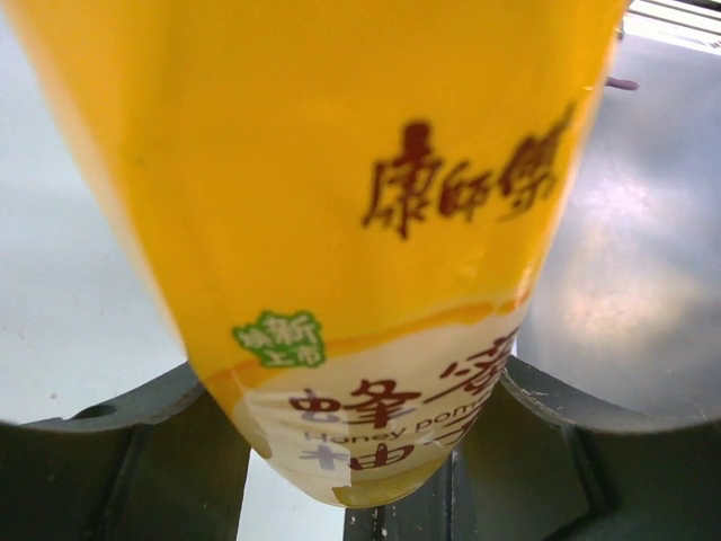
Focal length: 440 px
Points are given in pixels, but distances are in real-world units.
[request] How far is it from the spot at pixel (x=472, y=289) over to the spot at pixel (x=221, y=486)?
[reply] approx. 3.2 in
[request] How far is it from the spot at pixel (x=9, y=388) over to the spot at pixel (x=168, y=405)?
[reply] approx. 14.7 in
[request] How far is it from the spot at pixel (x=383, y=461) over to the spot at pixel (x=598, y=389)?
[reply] approx. 17.1 in
